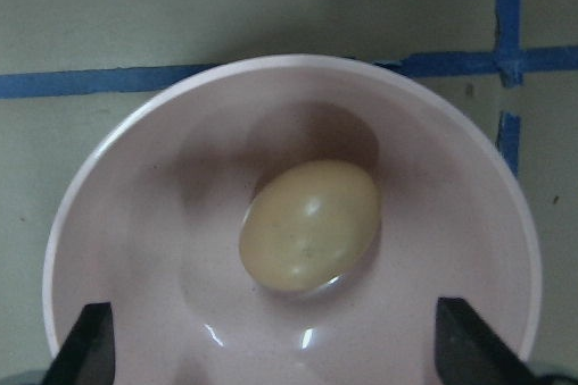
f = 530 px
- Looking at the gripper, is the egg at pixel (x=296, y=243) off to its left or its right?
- right
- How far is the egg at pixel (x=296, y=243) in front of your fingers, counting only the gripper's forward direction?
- 25 millimetres
